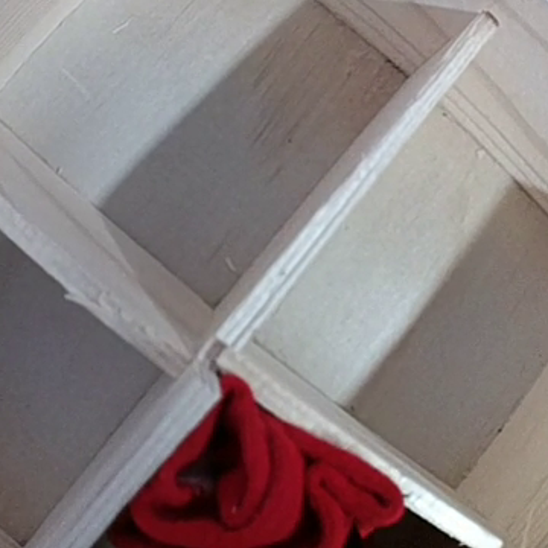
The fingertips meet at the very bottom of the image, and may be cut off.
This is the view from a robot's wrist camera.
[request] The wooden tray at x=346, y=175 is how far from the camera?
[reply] ~3.0 inches.
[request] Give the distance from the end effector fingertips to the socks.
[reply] ~1.2 inches.
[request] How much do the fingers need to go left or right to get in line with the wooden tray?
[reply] Right 0.3 inches.
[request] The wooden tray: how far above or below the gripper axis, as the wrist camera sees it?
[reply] Up 2.6 inches.
